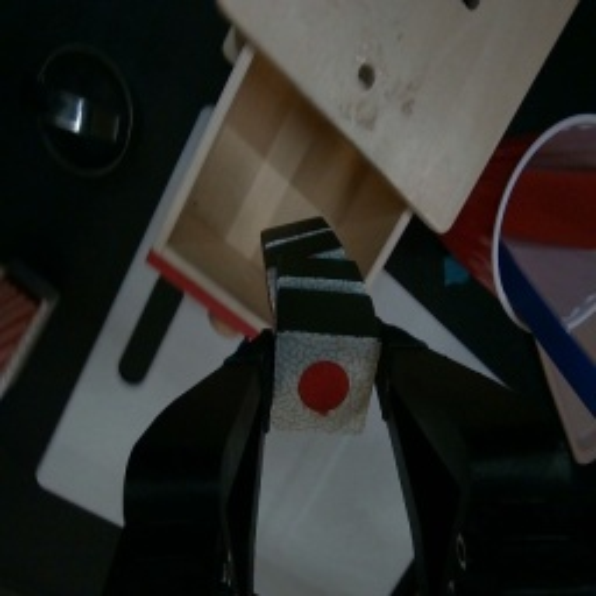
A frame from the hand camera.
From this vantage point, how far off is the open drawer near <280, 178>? 0.30 metres
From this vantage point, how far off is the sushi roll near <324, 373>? 0.12 metres
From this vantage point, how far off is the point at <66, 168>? 0.27 metres
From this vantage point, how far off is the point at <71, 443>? 0.32 metres
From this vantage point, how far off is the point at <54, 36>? 0.25 metres
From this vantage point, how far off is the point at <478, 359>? 0.38 metres
